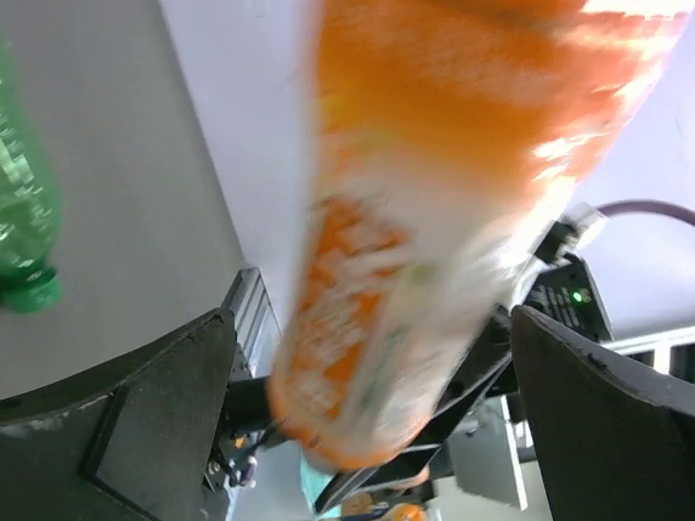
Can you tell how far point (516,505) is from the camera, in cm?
Approximately 111.2 centimeters
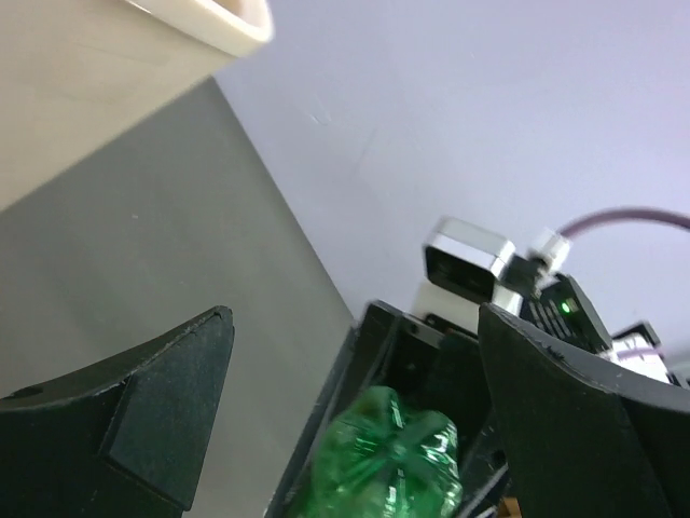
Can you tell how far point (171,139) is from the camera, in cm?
Approximately 54.9 centimeters
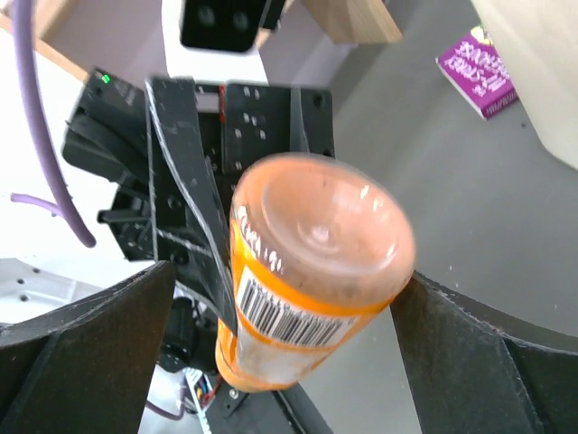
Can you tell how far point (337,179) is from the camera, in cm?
Approximately 12.5 centimeters
